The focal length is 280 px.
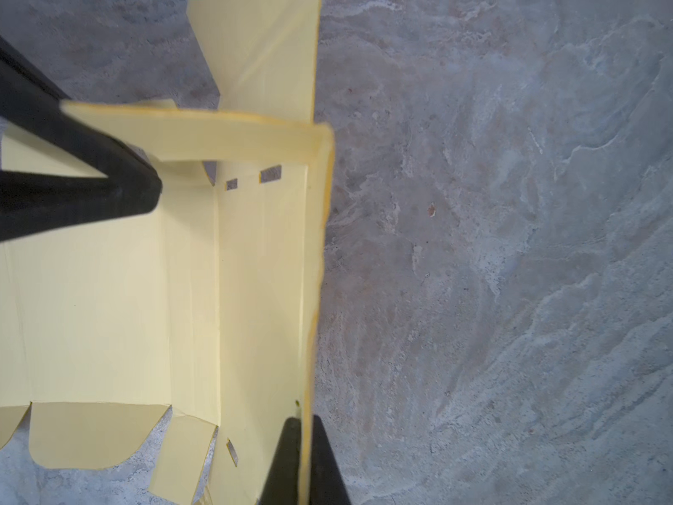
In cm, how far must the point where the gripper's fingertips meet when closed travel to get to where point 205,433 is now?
12.6

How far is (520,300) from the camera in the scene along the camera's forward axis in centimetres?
28.3

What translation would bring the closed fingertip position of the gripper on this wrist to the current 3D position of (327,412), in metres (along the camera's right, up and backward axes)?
(0.006, -0.065, -0.134)

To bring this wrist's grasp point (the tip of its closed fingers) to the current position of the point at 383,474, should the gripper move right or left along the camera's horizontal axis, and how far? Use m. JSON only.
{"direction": "right", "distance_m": 0.052}

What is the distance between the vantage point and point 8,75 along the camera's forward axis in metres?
0.07

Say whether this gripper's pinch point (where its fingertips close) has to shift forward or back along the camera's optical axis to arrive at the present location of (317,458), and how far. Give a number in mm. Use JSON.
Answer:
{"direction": "back", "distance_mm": 19}

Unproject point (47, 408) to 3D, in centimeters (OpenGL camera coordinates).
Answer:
(-20.6, -10.4, -16.8)

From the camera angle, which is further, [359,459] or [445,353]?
[445,353]

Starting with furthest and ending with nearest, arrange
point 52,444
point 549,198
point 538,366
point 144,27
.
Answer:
point 549,198
point 538,366
point 144,27
point 52,444

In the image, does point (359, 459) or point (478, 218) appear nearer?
point (359, 459)

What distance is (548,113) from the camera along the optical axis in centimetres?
31.8

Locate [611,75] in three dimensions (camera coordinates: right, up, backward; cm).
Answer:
(27.1, 16.4, -34.3)

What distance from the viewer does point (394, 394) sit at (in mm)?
241

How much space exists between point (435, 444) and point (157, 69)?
0.37 m

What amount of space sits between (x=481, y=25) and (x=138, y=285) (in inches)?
14.83

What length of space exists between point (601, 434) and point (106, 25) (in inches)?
21.39

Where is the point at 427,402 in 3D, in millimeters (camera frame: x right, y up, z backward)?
(76, -121, -248)

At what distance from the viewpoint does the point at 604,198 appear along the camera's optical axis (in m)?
0.32

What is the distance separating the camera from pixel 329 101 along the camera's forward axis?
0.26 meters

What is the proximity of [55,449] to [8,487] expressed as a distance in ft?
0.15

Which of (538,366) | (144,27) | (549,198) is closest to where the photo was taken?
(144,27)

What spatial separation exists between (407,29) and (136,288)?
31.6 cm

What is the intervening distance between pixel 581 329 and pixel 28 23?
1.744 ft

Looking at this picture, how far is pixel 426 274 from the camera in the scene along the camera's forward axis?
0.26m

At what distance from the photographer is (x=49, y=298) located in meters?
0.17

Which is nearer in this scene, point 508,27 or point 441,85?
point 441,85

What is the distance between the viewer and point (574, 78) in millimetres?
331
